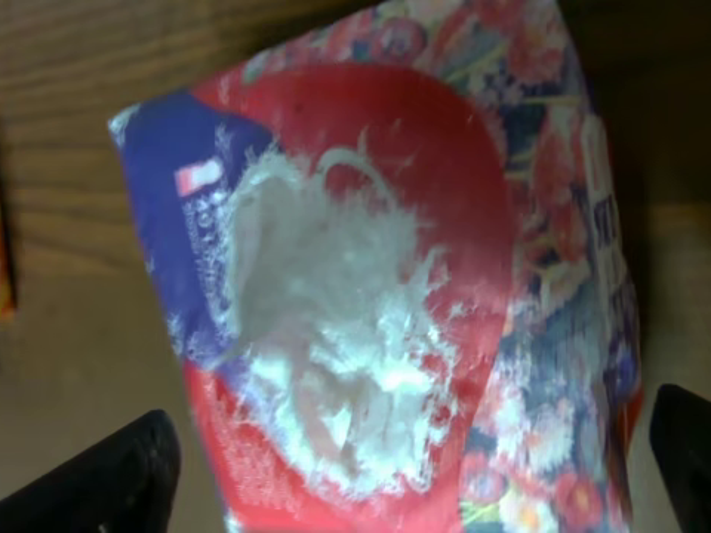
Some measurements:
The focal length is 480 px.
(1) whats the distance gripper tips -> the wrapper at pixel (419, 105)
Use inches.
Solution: 2.6
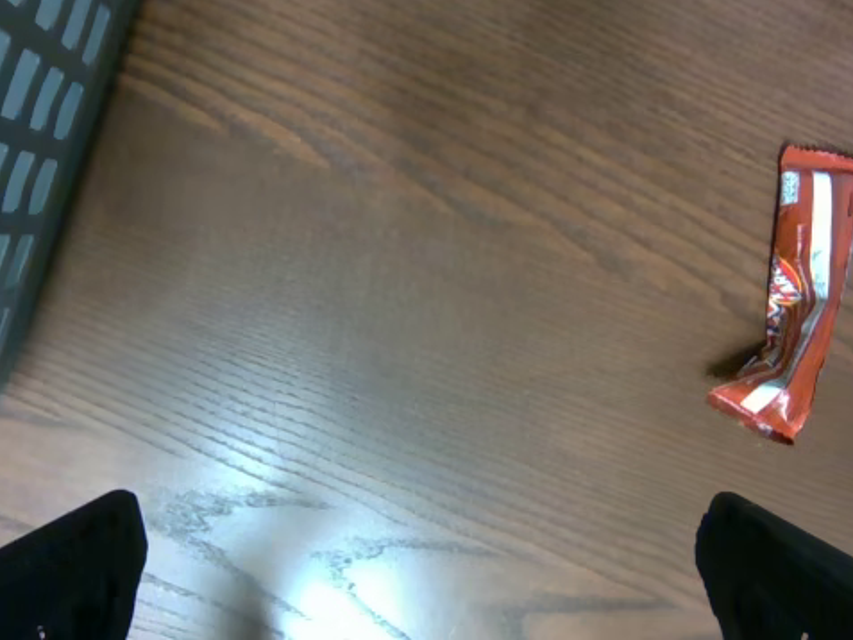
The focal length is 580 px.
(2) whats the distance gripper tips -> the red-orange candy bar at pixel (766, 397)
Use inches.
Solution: 11.6
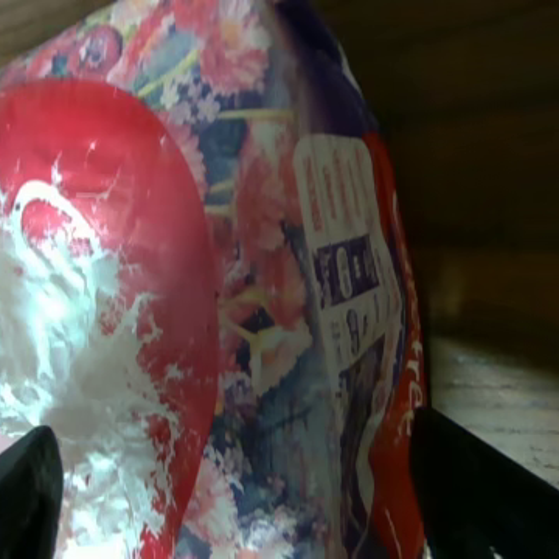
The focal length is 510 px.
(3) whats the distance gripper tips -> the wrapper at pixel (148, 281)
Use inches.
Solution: 1.5
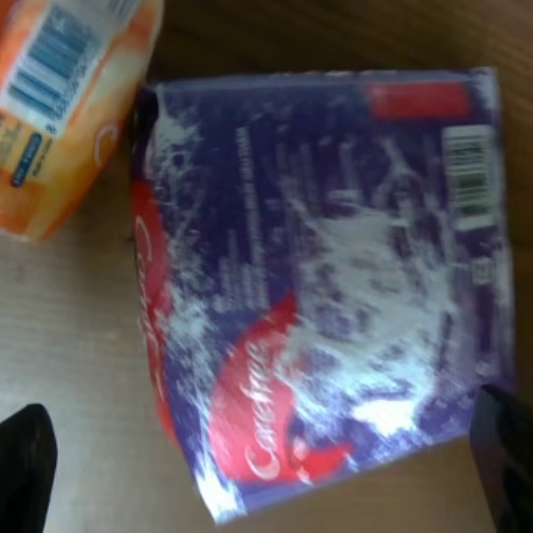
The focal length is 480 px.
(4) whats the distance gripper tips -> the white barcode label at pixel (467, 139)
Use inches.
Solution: 4.4
